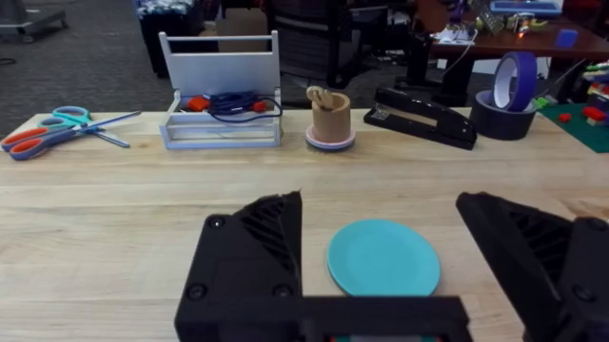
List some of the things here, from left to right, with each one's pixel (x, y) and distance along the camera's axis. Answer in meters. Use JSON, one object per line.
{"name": "scissors", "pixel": [27, 144], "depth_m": 0.540}
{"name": "scissors", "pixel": [63, 117], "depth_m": 0.612}
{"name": "white wooden box", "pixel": [191, 75], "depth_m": 0.579}
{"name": "dark blue cable", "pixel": [225, 104], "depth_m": 0.570}
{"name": "pink coaster", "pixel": [309, 136], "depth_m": 0.548}
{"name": "black office chair", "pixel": [318, 41], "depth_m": 1.842}
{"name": "scissors", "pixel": [324, 98], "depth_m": 0.491}
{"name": "wooden cup", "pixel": [334, 125], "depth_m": 0.522}
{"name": "teal plate", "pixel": [365, 256], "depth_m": 0.370}
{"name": "black stapler", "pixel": [395, 110], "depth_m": 0.595}
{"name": "black tape roll", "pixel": [492, 122], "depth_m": 0.559}
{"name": "blue tape roll", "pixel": [516, 99], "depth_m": 0.527}
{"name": "red toy brick", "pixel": [593, 113], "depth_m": 0.591}

